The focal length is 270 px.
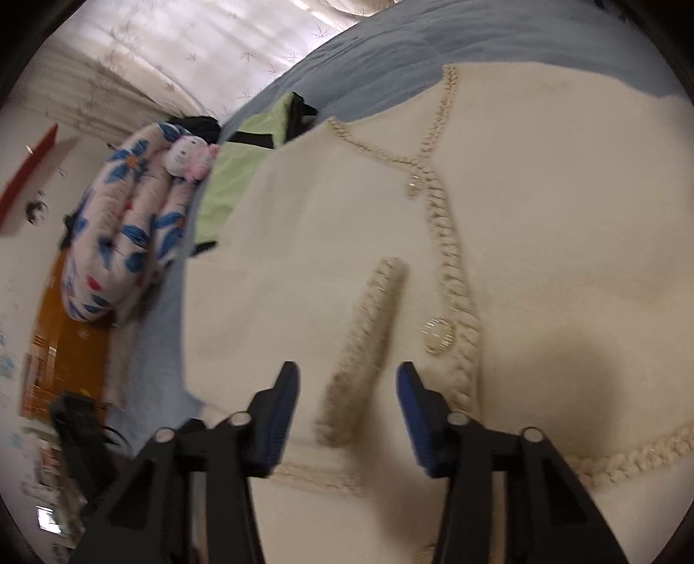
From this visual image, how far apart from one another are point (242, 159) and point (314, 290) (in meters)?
0.358

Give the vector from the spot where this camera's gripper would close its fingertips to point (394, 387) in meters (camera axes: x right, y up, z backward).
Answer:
(0.026, -0.014, -0.017)

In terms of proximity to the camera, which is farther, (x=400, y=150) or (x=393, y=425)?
(x=400, y=150)

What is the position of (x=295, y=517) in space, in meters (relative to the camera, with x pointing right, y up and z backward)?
(-0.038, -0.154, -0.138)

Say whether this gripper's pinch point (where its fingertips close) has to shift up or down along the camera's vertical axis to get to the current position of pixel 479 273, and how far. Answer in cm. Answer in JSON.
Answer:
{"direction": "up", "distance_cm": 5.1}

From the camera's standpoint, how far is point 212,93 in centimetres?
81.9

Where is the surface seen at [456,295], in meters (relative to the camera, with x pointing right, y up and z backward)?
(0.063, 0.002, -0.149)

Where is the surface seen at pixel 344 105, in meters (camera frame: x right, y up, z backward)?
(-0.006, 0.311, -0.347)

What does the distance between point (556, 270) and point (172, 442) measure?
18.9cm

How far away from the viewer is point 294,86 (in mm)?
557

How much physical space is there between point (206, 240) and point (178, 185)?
0.556 meters

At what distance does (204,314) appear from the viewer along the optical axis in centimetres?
31.7

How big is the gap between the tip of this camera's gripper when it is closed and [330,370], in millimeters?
56

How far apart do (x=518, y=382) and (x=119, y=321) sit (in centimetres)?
110.3

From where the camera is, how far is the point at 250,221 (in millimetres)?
315

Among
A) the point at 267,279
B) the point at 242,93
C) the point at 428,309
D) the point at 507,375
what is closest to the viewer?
the point at 507,375

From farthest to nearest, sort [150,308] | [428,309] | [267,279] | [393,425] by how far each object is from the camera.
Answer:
[150,308]
[267,279]
[428,309]
[393,425]

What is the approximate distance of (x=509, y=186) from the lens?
5.80 inches

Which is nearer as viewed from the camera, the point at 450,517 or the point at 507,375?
the point at 450,517

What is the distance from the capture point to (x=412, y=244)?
183mm

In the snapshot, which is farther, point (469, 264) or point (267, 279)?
point (267, 279)

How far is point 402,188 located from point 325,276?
0.330 ft

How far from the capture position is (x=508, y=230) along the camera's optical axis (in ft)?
0.460

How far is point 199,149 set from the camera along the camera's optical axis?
2.269 ft

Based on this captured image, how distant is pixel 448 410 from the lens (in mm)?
83

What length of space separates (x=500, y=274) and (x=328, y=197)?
193mm

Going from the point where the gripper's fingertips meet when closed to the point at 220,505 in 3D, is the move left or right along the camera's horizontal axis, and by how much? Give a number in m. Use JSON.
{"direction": "left", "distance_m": 0.031}
